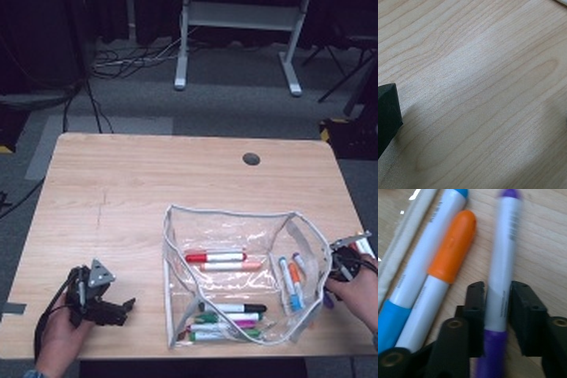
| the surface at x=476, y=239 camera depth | 11.8 cm |
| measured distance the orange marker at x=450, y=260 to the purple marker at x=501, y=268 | 3.1 cm |
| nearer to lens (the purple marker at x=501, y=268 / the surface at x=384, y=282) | the purple marker at x=501, y=268 |
